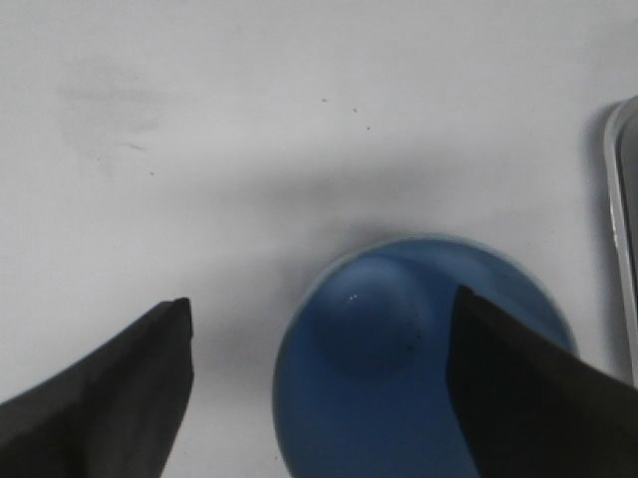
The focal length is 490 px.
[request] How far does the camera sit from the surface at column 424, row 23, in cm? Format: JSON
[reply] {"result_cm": 20.5}
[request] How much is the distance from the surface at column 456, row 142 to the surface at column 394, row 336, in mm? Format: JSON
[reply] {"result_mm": 84}
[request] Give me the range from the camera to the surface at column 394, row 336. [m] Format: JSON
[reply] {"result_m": 0.201}
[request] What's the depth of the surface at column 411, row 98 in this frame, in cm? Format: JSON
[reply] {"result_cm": 20.4}
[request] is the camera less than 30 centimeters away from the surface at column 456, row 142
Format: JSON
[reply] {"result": true}
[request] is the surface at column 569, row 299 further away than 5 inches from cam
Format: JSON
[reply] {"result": true}
